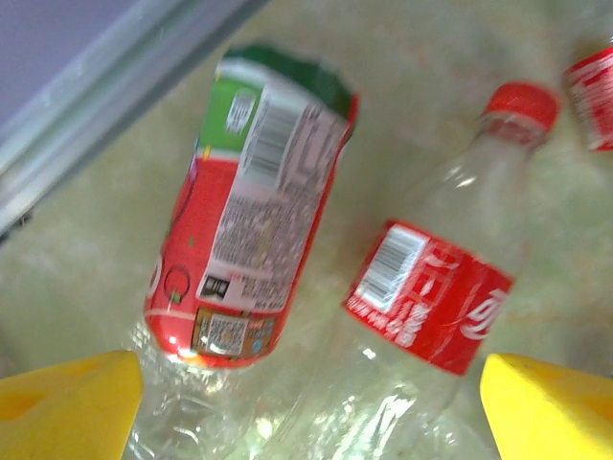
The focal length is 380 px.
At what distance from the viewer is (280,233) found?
0.14 metres

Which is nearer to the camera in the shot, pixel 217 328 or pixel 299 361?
pixel 217 328

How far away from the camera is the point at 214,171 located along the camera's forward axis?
0.14m

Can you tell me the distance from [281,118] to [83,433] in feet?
0.35

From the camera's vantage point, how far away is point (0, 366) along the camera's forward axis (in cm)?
19.1

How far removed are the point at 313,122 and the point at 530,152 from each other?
103 millimetres

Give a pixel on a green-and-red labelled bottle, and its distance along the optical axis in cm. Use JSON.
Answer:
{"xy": [251, 225], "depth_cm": 13.8}

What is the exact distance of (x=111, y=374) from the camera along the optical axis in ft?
0.26

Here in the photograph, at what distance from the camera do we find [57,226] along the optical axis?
189mm

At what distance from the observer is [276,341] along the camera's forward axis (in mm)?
162

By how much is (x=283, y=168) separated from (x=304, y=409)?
0.454 ft

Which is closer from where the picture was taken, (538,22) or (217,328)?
(217,328)

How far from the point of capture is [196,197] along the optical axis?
13.9 cm

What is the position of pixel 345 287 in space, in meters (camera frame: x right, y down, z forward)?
(0.021, 0.031, 0.203)

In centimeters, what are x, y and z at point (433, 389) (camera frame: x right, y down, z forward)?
(5.1, 6.5, 15.2)

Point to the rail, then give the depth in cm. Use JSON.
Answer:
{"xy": [96, 105], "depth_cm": 19.5}

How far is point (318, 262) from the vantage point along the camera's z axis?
0.660 ft

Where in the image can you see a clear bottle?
(431, 297)

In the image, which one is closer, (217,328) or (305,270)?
(217,328)

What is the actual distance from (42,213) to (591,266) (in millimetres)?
300
